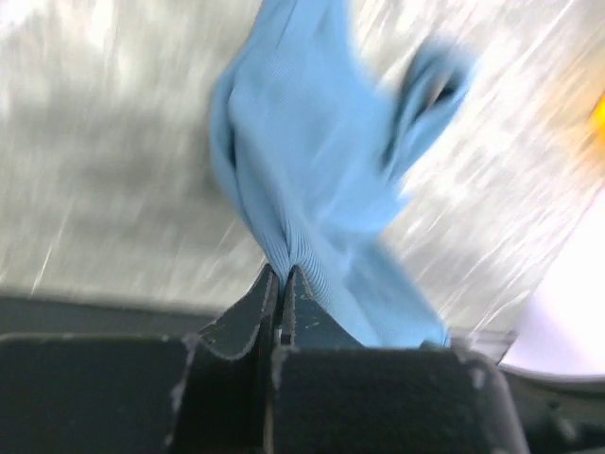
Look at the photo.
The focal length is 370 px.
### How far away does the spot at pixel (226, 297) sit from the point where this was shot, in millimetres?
Roughly 299mm from the viewpoint.

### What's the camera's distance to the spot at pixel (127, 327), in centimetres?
Roughly 26.0cm.

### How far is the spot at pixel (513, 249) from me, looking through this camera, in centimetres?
54.1cm or so.

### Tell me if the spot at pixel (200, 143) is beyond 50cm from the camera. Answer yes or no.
No

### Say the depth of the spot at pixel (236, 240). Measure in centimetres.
Approximately 28.1cm.

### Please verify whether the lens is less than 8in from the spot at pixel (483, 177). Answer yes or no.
No

